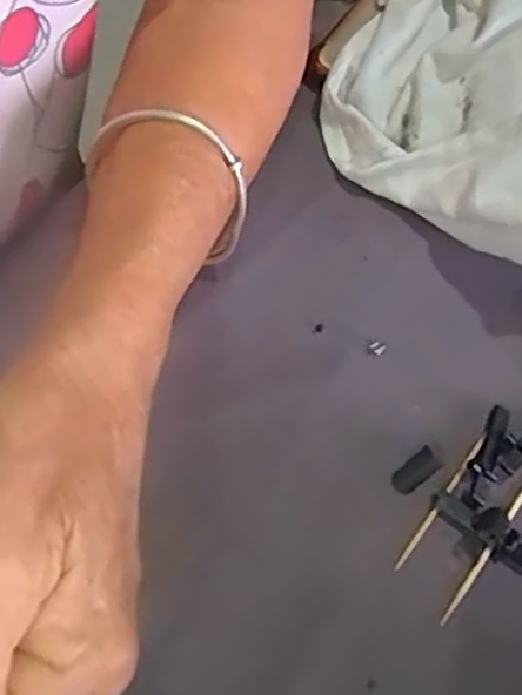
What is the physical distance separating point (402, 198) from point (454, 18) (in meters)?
0.093

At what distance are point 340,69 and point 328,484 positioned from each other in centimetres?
16.7

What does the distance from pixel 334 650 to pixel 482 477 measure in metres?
0.072

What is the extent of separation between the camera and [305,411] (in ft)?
0.861

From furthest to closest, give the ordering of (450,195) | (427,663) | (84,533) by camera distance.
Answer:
1. (450,195)
2. (427,663)
3. (84,533)

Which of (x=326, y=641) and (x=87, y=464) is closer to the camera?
(x=87, y=464)

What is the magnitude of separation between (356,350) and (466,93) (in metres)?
0.114

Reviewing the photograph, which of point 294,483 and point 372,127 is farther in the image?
point 372,127

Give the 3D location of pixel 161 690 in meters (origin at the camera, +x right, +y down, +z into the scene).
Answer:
(-0.029, 0.098, 0.228)

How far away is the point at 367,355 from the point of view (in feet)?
0.885

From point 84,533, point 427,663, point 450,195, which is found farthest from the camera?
point 450,195

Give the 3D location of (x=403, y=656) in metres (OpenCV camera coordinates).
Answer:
(0.043, 0.092, 0.236)

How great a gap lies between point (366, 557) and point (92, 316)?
0.118m

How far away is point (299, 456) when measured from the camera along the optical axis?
257 mm

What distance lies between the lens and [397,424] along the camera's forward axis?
0.259 m

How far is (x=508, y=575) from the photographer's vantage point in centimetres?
24.6

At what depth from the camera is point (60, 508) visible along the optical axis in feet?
0.560

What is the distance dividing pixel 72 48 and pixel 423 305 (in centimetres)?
15.9

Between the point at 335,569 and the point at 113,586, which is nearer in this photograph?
the point at 113,586

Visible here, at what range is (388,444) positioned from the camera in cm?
25.7

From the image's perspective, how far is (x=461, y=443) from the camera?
0.844ft

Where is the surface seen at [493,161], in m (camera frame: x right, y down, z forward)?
(0.084, -0.067, 0.266)

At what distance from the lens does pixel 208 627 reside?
0.236 m
